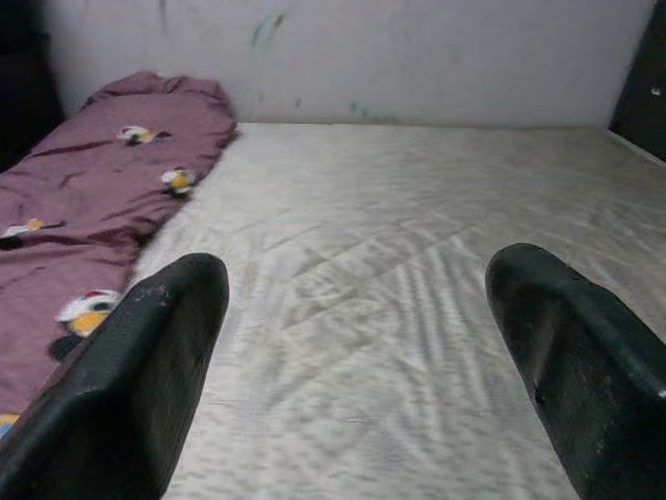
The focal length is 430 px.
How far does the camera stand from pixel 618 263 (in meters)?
0.759

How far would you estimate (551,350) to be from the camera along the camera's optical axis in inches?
3.06

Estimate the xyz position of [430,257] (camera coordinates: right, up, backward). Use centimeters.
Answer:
(17.1, -1.4, -75.7)

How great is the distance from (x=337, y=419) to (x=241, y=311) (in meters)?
0.228

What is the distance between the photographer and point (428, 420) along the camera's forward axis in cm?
48.3

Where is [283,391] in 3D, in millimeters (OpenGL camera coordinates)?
(-62, -171, -514)

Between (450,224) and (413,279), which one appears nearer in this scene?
(413,279)

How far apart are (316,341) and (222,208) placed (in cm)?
43.8

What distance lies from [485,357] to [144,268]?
0.558 m

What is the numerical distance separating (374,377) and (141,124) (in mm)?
1016

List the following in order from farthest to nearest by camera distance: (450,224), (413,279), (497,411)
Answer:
(450,224) → (413,279) → (497,411)

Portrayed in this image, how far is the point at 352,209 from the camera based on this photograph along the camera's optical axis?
903 mm

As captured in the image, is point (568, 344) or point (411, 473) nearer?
point (568, 344)

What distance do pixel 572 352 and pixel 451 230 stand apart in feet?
2.589

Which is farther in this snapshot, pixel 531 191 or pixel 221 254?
pixel 531 191

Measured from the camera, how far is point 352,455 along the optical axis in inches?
17.60

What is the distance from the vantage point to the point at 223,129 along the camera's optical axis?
3.933 ft

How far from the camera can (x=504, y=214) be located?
2.945ft

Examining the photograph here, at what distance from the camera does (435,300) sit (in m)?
0.661

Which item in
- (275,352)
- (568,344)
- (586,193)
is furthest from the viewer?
(586,193)

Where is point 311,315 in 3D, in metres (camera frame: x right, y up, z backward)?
(-0.034, -0.096, -0.629)

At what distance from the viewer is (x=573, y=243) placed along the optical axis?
810 millimetres

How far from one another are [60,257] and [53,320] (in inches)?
6.36
